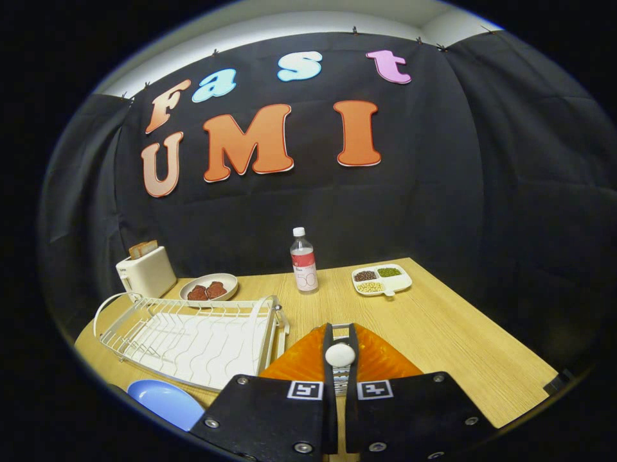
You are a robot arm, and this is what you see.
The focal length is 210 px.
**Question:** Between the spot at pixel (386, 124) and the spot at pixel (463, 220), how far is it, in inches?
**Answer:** Approximately 19.6 inches

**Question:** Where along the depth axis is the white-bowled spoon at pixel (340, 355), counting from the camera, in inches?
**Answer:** Approximately 3.3 inches

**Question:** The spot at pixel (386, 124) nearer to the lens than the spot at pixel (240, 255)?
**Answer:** Yep

